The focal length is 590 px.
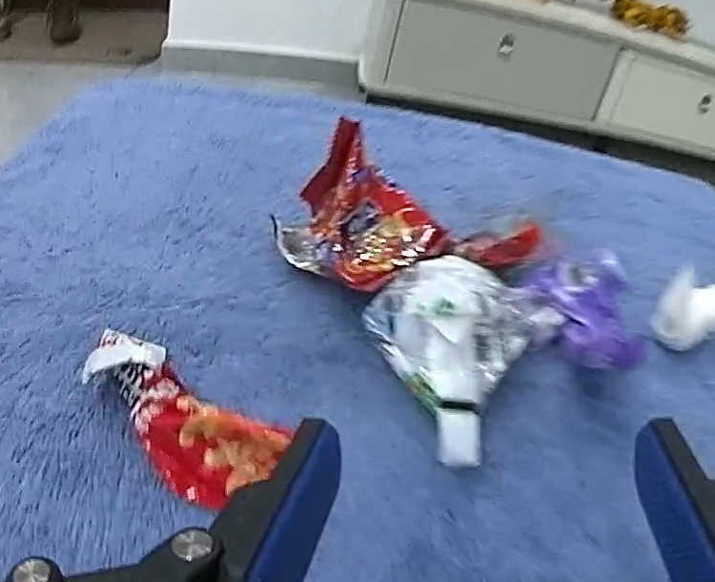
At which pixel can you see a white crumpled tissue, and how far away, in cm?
[707,307], 27.9 cm

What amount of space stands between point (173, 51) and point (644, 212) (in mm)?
1580

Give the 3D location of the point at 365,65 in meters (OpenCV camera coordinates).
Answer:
(0.004, -0.573, 1.423)

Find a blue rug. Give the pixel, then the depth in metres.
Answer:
(21, 301), 0.263 metres

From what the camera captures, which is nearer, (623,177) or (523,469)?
(523,469)

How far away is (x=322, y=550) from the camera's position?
0.637ft

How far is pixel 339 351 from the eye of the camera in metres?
0.268

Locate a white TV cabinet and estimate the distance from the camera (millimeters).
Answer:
[593,72], 1376 millimeters

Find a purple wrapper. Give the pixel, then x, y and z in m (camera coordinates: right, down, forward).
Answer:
[593,315], at (0.111, 0.012, 0.262)

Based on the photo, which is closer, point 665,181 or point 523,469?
point 523,469

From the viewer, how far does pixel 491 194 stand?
0.391 m

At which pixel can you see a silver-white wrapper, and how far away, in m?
(450, 339), 0.233 m

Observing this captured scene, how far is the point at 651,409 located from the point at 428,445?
0.385 feet

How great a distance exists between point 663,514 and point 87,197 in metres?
0.344

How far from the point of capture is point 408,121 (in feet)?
1.501

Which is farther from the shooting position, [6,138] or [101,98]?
[6,138]

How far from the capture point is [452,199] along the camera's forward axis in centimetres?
37.9

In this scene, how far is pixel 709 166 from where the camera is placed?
177.9cm

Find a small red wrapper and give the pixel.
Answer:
(193, 425)

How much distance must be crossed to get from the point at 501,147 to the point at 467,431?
0.292m

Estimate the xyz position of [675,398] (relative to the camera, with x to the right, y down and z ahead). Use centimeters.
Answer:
(16.0, 5.7, 26.4)

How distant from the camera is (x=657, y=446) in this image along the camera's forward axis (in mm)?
97

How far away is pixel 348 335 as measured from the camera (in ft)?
0.904
